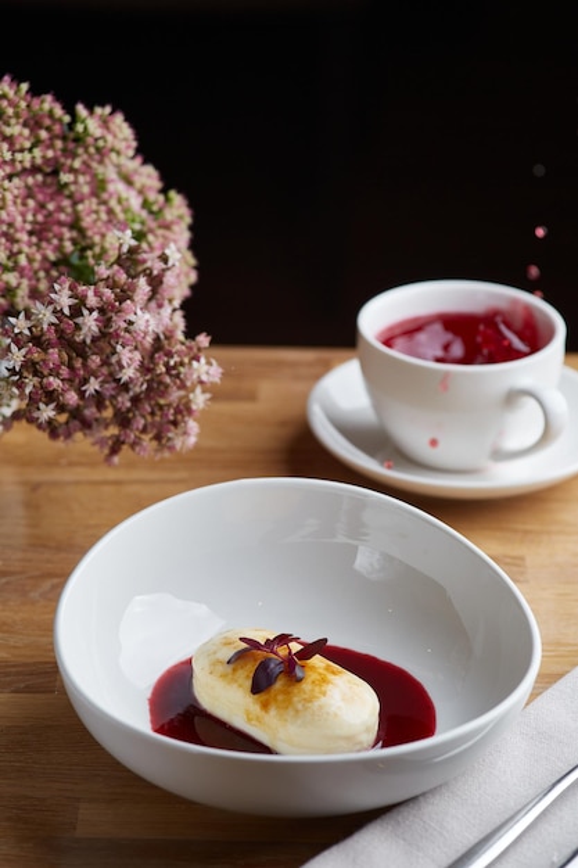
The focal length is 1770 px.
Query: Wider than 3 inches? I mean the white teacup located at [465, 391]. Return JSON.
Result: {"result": true}
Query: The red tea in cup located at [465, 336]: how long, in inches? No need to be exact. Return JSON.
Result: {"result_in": 3}
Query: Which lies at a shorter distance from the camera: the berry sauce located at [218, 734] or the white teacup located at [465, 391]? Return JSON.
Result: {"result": "berry sauce"}
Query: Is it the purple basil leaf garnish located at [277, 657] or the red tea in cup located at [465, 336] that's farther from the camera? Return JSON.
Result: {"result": "red tea in cup"}
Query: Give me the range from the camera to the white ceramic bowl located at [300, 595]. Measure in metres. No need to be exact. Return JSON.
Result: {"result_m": 0.74}
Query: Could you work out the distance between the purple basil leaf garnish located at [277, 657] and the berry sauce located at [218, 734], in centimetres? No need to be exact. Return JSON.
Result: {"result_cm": 4}
